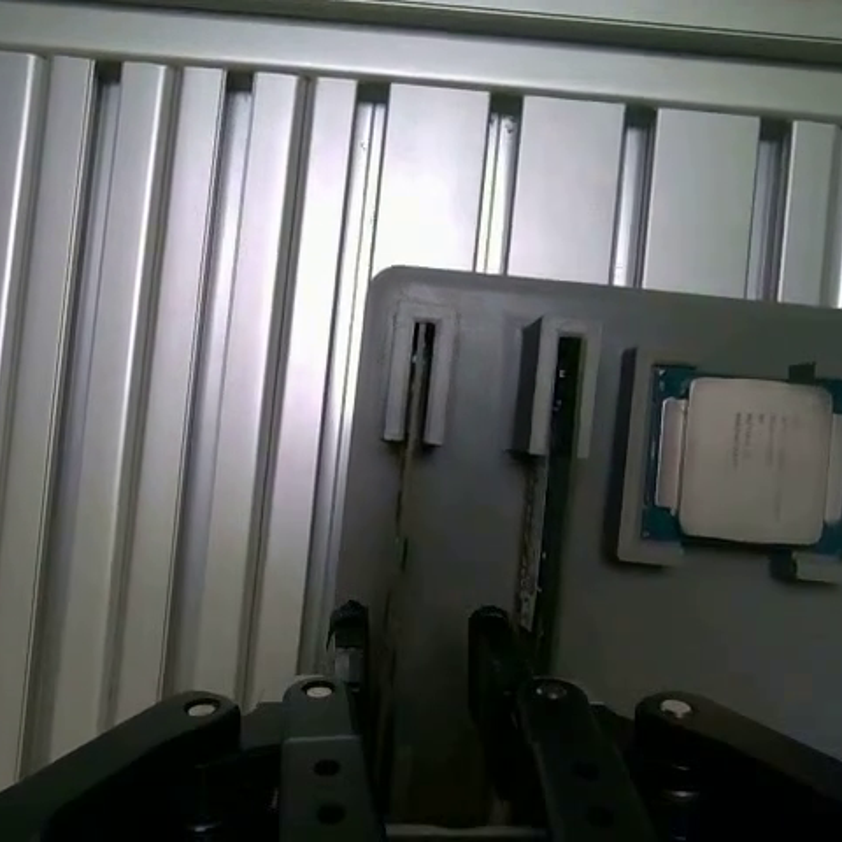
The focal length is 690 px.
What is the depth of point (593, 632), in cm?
19.0
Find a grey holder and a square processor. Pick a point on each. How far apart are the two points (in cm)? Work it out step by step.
Grey holder: at (714, 651), depth ≈ 18.9 cm
Square processor: at (753, 460), depth ≈ 17.6 cm
Gap in the image plane ≈ 5.4 cm
Depth gap = 18.9 − 17.6 = 1.3 cm
Total distance = √(gap in the image plane² + depth gap²) = √(5.4² + 1.3²) = 5.6 cm
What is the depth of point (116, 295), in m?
0.206
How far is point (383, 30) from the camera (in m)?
0.208
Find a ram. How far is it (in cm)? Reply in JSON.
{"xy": [414, 423], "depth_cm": 16.9}
